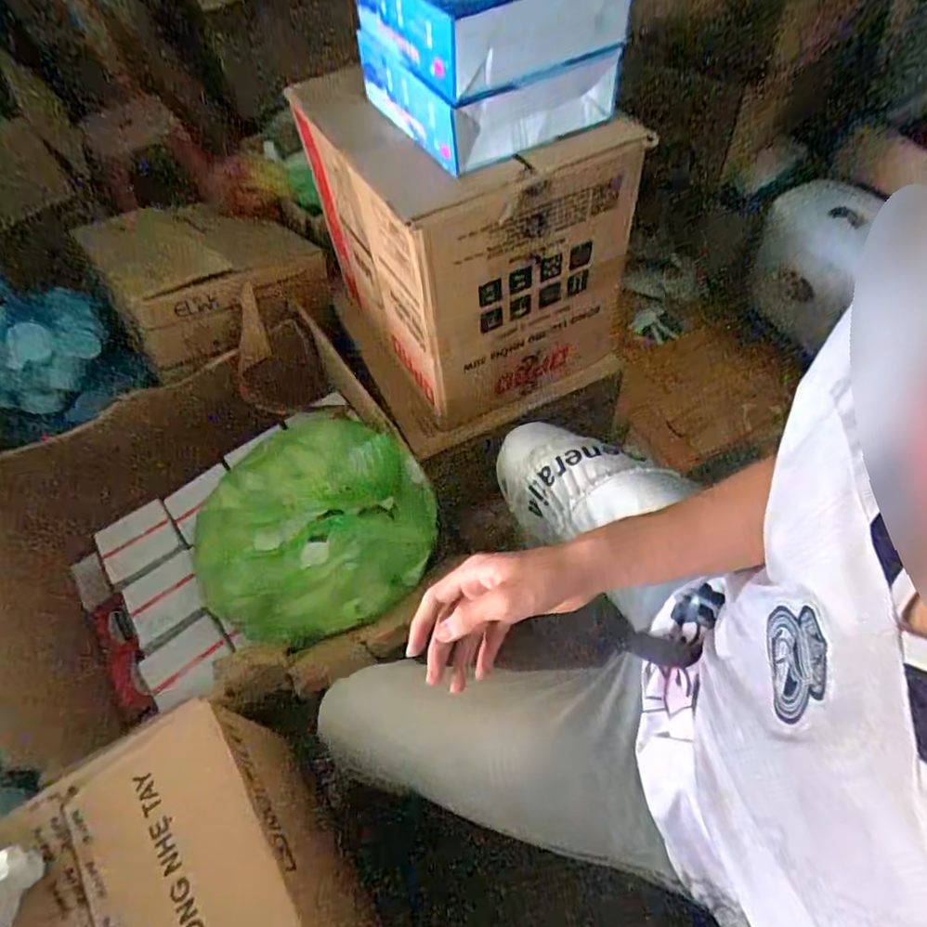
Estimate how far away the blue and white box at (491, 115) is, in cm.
72.4
